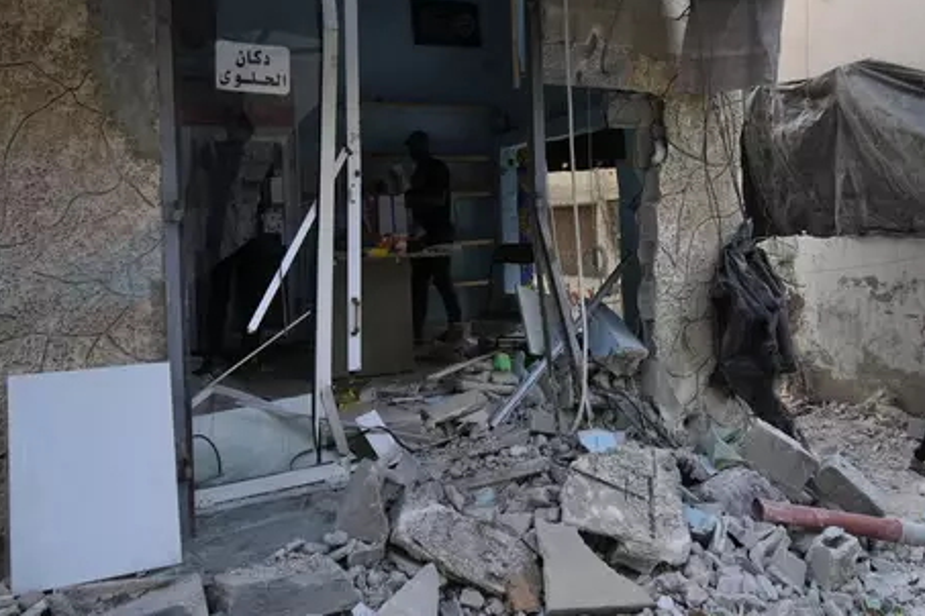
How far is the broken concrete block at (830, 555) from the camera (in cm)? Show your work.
Opposite edges: (833, 527), (833, 590)
Real span ≈ 32.8 cm
Span in pixels = 590 - 527 = 63 px
Focal length ≈ 830 px
Distance from the camera = focal length · real span / span in pixels = 830 · 32.8 / 63 = 432.1 cm
